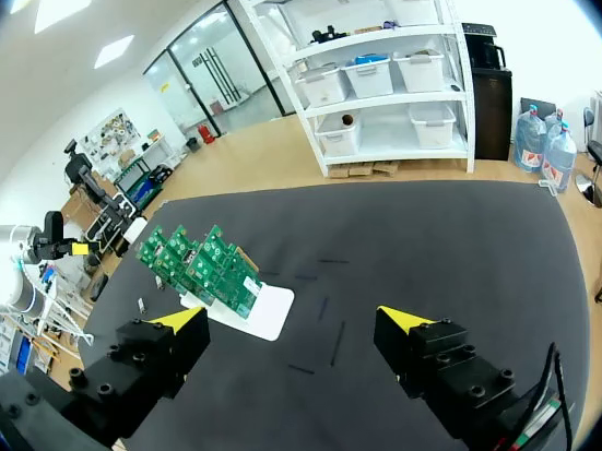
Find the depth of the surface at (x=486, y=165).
around 4.0 feet

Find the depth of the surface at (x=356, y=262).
around 1.0 feet

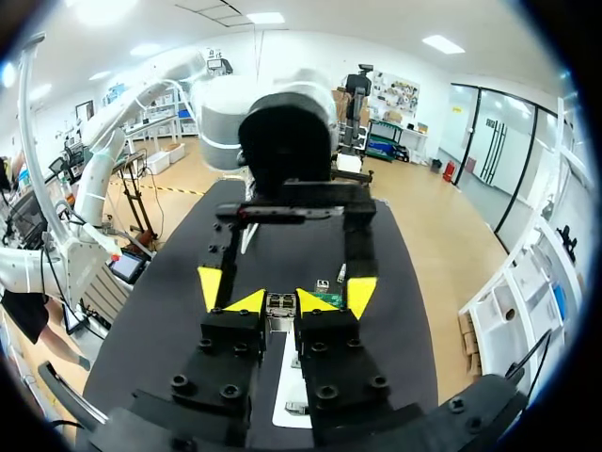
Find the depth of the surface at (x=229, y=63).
around 9.7 feet

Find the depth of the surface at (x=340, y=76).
around 10.1 feet

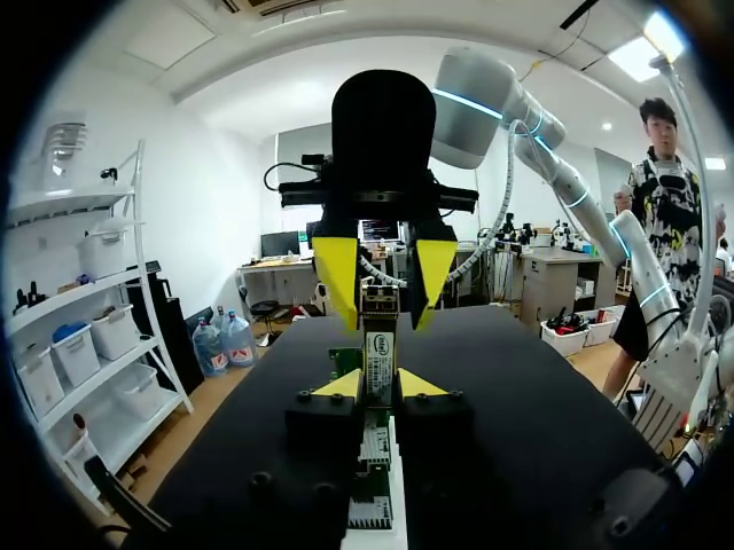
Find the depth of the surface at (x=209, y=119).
around 5.8 feet

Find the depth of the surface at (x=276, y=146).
around 9.4 feet

